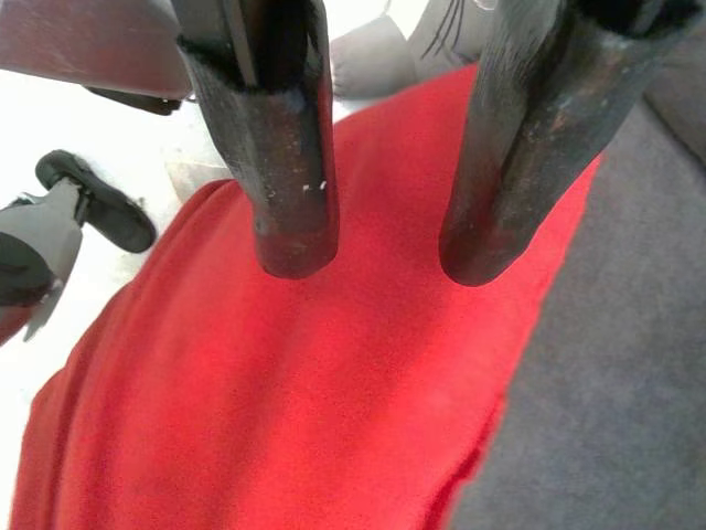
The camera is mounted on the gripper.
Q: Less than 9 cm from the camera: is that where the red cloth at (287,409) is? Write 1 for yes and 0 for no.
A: 0
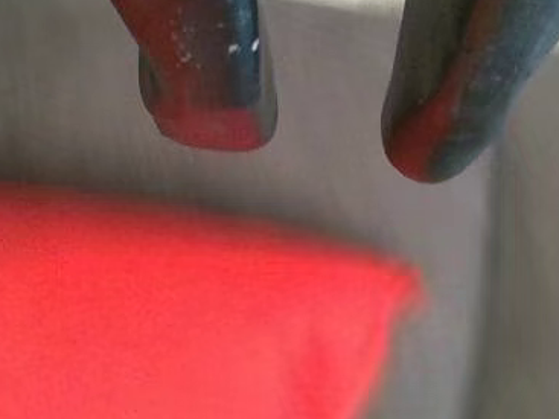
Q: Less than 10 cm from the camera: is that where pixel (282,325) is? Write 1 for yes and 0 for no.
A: 0
